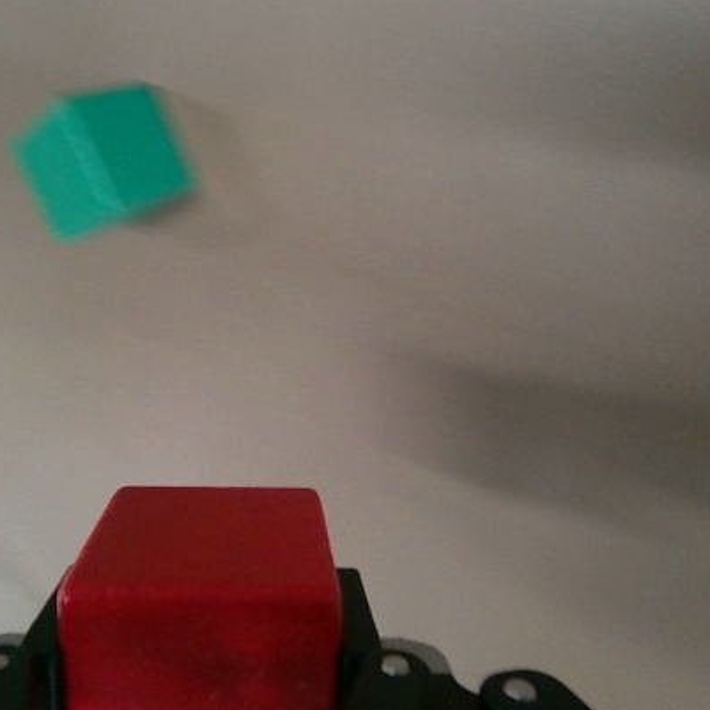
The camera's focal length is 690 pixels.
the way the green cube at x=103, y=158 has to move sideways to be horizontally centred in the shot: right.
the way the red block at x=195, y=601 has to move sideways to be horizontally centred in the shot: right.
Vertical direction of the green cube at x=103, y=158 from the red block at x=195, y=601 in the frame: up
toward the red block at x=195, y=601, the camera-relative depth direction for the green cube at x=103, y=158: closer
